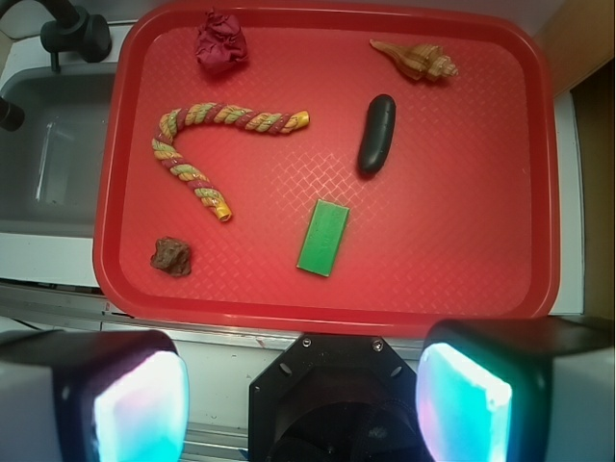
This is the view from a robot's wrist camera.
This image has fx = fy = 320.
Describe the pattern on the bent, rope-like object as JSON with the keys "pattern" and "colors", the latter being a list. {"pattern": "twisted spiral stripes", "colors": ["red", "yellow"]}
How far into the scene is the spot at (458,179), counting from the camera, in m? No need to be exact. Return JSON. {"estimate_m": 0.29}
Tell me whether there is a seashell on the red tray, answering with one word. Yes
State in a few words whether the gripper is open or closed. The gripper is open.
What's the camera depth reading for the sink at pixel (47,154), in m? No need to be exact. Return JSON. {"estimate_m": 0.33}
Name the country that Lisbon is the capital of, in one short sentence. Lisbon is the capital of Portugal.
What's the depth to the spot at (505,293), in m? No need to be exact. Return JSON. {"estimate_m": 0.28}
